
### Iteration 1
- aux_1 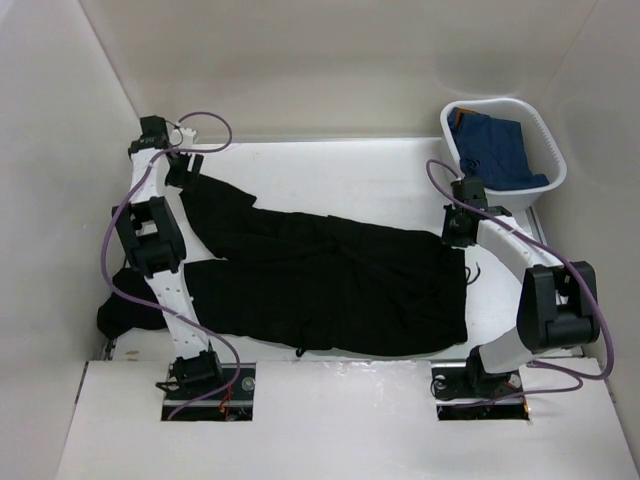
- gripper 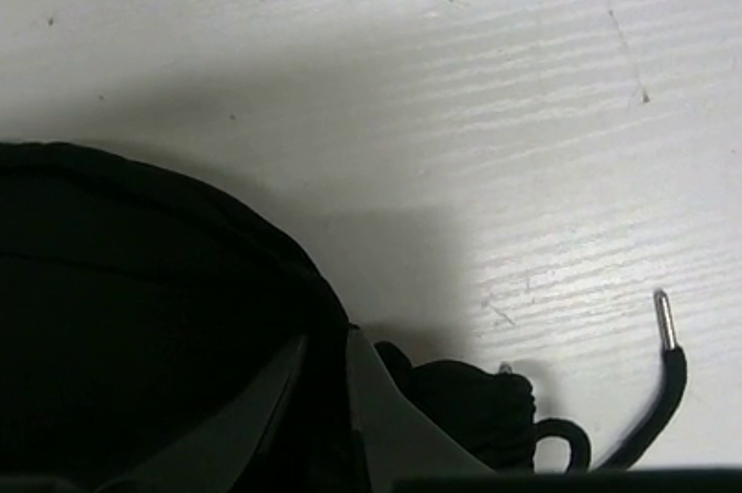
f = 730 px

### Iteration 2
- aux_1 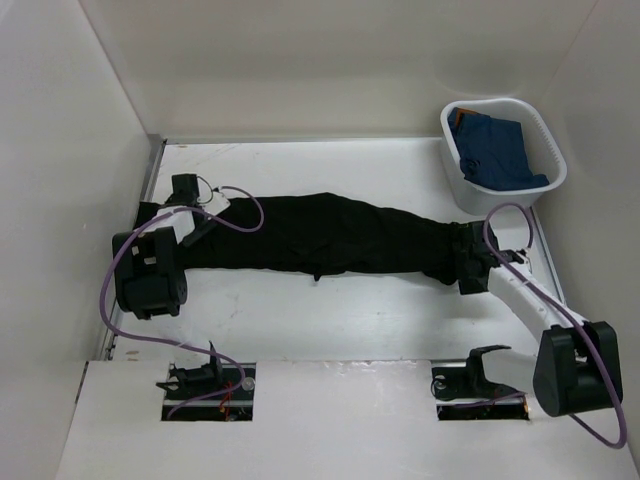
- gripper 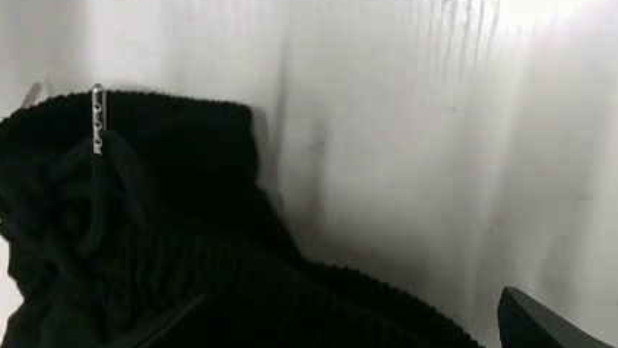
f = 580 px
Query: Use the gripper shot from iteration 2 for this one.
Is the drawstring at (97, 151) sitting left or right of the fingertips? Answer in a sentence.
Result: Relative to the end effector, the drawstring at (97, 151) falls on the left.
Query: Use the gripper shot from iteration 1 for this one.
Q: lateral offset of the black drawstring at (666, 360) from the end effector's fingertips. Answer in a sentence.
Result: The left/right gap between the gripper fingers and the black drawstring at (666, 360) measures 9.6 centimetres to the right.
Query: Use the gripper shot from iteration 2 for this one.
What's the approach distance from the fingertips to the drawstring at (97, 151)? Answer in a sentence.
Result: The axial distance from the jaws to the drawstring at (97, 151) is 4.0 centimetres.
